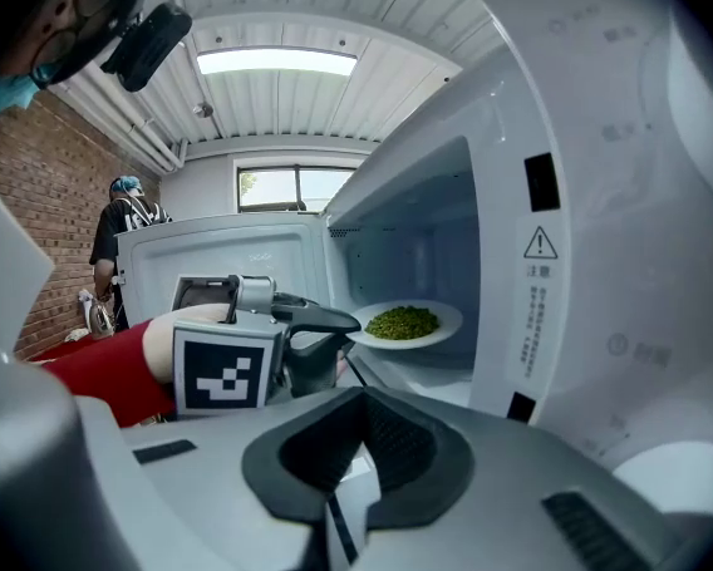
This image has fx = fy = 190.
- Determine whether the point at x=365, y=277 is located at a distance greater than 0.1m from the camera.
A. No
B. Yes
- B.
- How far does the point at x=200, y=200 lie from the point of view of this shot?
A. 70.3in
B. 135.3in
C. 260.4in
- A.
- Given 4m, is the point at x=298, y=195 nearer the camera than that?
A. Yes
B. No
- A.
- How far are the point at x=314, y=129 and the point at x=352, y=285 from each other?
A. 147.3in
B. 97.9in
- B.
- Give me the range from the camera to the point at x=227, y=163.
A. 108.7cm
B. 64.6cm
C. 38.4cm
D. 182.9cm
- D.
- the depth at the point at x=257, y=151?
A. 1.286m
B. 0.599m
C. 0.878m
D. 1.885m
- D.
